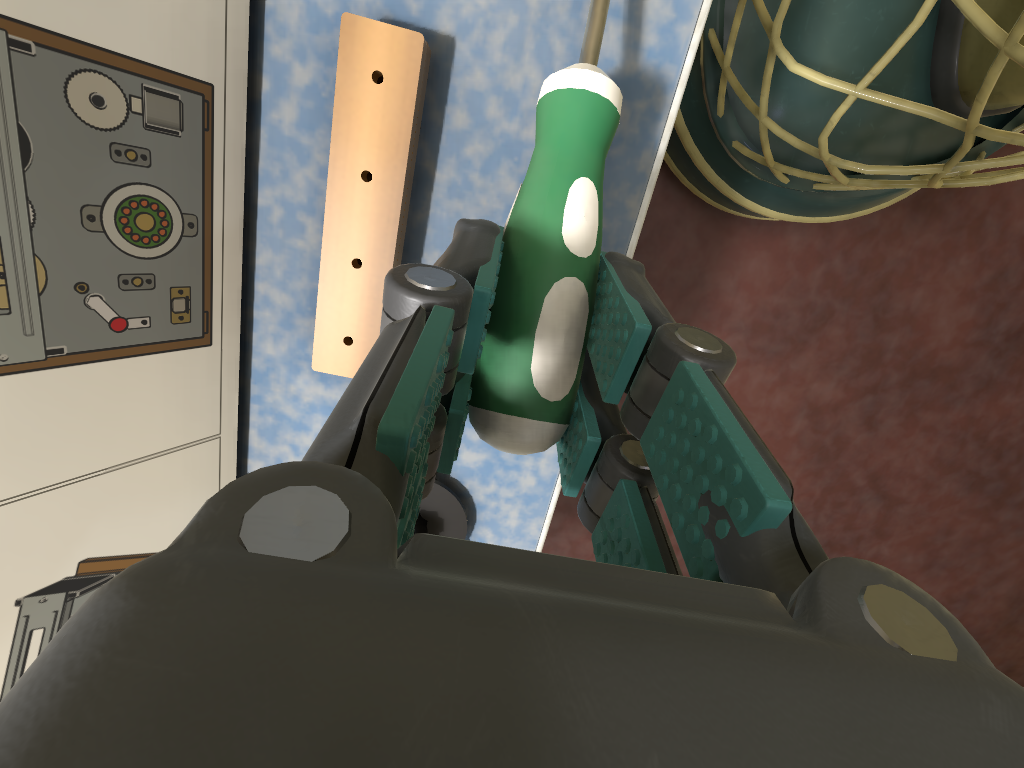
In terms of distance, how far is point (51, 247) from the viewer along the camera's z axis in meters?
0.124

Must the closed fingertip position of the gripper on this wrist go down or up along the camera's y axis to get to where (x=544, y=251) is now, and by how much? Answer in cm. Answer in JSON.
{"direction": "up", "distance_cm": 2.2}

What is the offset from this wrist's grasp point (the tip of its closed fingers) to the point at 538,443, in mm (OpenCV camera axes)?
(2, 25, -11)

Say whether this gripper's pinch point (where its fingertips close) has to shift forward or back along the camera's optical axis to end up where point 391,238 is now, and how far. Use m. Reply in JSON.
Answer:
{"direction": "forward", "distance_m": 0.031}

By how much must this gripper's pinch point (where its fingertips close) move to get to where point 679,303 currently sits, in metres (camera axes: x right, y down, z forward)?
(0.341, -0.156, 0.854)

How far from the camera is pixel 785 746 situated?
3.1 centimetres

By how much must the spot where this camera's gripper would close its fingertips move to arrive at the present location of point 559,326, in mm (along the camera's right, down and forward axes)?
(6, -4, -15)

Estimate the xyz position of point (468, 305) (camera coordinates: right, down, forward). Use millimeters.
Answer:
(-8, -14, 85)

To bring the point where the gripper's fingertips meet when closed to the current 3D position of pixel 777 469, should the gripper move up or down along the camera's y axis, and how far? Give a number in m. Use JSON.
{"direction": "down", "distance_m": 0.021}

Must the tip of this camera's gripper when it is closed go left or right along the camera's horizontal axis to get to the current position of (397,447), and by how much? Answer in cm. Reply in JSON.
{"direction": "left", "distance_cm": 1.8}

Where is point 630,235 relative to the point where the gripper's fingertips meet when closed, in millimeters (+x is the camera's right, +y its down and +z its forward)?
(39, -45, 48)

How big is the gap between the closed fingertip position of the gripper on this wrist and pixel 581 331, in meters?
0.017

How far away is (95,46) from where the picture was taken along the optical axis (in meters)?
0.118

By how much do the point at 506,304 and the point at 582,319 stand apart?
0.063 ft

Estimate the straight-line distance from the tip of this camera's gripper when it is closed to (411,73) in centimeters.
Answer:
9.2

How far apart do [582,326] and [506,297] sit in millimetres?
20

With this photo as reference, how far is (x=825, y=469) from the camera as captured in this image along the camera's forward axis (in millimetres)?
1139

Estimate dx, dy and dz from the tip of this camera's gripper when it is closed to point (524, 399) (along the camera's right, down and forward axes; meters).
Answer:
(-0.002, 0.013, -0.016)

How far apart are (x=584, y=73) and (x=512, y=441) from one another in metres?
0.092

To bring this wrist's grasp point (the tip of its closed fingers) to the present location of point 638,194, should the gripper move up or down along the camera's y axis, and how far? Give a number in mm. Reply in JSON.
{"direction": "up", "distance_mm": 59}
